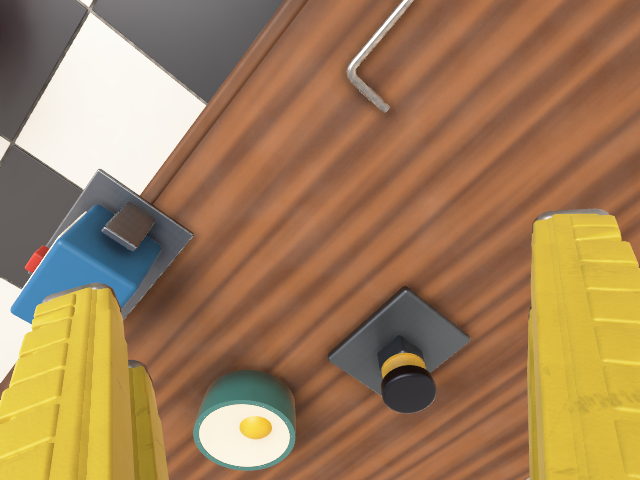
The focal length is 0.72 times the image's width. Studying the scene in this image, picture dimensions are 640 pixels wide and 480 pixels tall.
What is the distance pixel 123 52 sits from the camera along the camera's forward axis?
3.536 feet

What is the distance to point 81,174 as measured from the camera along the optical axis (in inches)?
47.70

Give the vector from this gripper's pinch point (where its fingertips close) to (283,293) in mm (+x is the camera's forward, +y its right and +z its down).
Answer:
(323, -39, 33)

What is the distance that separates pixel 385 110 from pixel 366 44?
2.09 inches

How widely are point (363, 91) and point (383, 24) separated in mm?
51

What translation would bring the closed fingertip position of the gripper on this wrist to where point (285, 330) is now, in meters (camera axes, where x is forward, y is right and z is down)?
(0.345, -0.039, 0.075)

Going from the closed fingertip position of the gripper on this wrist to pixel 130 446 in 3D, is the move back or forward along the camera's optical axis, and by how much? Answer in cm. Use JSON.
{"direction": "back", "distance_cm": 5.2}

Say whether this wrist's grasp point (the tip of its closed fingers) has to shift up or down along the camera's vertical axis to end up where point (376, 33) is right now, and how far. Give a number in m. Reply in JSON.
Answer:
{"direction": "up", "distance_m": 0.179}

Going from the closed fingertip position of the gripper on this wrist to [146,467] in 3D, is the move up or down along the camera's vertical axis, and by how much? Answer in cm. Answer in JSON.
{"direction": "down", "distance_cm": 3.4}

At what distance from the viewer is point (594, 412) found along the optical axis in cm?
6.9

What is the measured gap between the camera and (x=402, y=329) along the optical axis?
0.477m

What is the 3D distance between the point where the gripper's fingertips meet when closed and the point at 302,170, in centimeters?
27.7

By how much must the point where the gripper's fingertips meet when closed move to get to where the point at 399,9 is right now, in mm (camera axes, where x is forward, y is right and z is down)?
(200, 57, -193)

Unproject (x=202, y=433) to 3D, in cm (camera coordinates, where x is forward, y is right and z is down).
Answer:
(49.0, -12.4, 20.5)

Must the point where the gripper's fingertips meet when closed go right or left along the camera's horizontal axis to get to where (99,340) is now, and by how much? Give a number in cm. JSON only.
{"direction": "left", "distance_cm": 5.5}

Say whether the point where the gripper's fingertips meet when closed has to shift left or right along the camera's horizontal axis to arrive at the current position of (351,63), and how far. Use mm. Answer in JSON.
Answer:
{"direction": "right", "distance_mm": 22}

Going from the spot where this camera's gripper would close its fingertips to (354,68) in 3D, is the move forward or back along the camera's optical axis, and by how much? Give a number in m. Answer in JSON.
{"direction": "forward", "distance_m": 0.219}

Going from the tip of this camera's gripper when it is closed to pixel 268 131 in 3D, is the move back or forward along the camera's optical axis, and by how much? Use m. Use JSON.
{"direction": "forward", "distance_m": 0.248}

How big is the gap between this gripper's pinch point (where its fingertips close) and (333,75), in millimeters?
275
